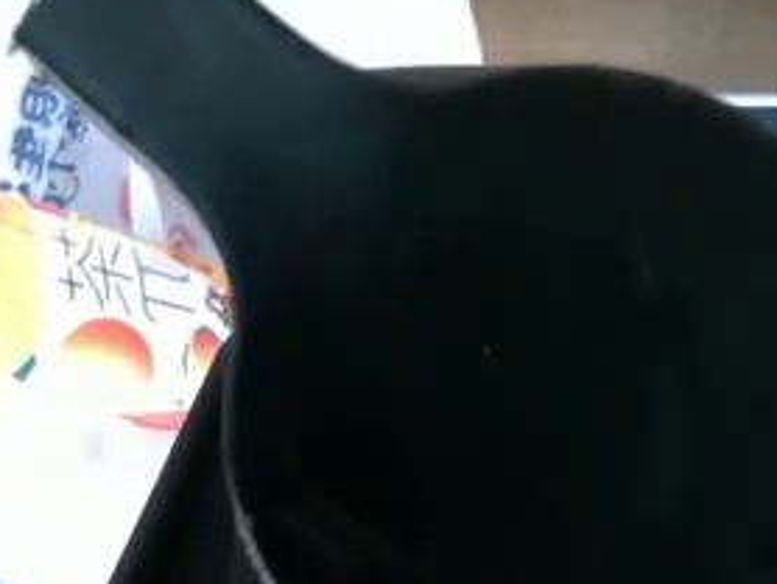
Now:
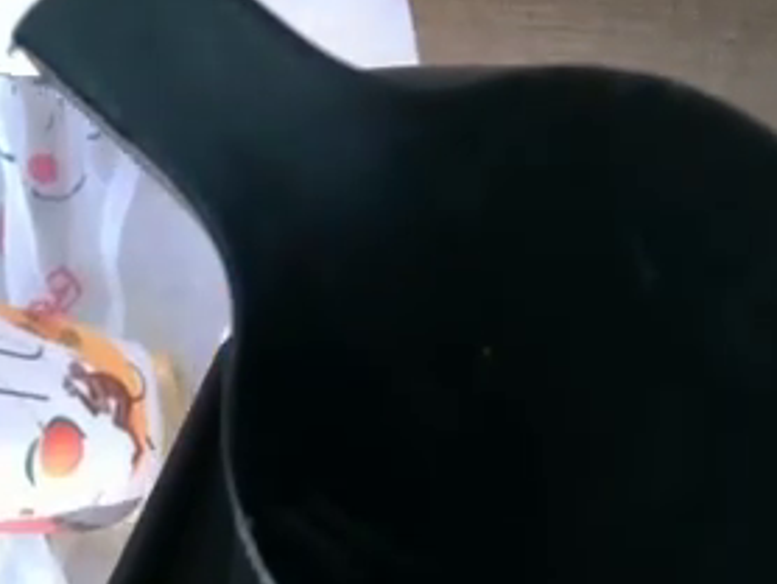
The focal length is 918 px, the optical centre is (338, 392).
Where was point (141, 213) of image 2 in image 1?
hidden
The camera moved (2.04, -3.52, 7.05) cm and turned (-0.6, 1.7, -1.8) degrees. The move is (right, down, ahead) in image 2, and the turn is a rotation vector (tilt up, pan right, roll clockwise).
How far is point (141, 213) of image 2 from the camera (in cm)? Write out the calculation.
Same point in image 1: hidden, so can't triangulate
Estimated depth ≈ 31.4 cm
